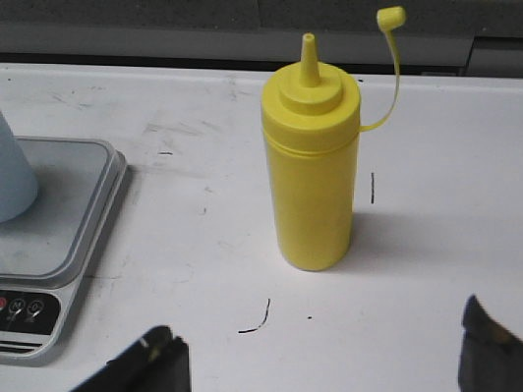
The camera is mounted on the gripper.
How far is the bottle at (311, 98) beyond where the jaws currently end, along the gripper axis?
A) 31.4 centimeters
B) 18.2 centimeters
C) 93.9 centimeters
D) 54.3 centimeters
B) 18.2 centimeters
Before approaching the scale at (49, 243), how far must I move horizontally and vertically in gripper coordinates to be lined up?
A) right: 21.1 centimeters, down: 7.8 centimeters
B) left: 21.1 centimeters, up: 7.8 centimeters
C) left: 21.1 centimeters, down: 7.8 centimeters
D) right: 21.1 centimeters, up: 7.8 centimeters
C) left: 21.1 centimeters, down: 7.8 centimeters
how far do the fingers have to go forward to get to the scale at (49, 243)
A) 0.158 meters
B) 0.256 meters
B) 0.256 meters
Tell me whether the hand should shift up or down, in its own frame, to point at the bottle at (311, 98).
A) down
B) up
B) up
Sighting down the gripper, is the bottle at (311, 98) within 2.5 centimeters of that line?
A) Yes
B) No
B) No
